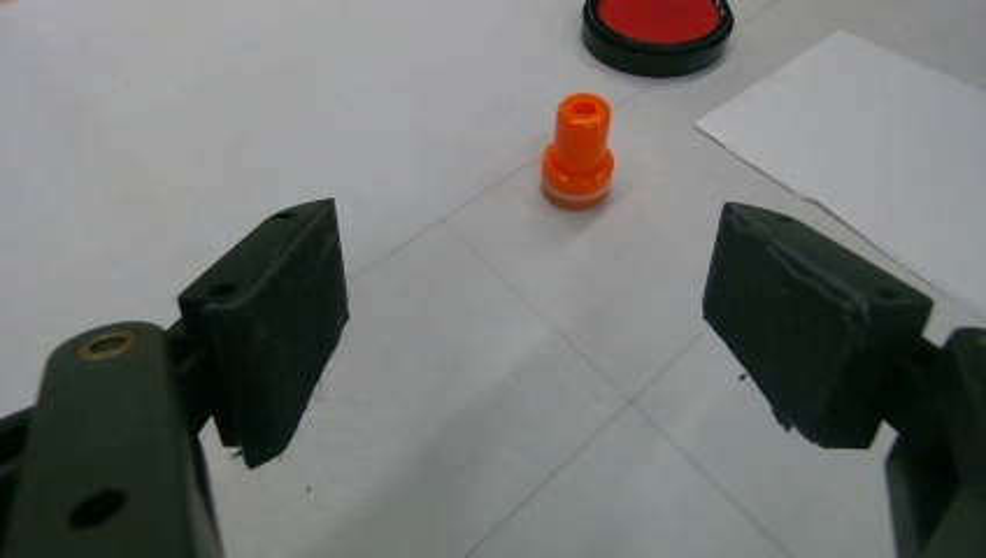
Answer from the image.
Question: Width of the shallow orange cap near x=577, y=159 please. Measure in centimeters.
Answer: 2.2 cm

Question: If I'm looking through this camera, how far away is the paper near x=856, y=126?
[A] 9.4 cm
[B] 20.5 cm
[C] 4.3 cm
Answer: [B] 20.5 cm

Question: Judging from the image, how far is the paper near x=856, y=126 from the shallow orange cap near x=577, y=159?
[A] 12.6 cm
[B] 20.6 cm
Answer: [A] 12.6 cm

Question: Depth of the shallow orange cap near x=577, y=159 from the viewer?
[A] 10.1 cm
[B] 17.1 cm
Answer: [B] 17.1 cm

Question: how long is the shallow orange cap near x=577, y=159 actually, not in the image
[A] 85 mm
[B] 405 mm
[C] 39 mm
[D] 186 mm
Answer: [C] 39 mm

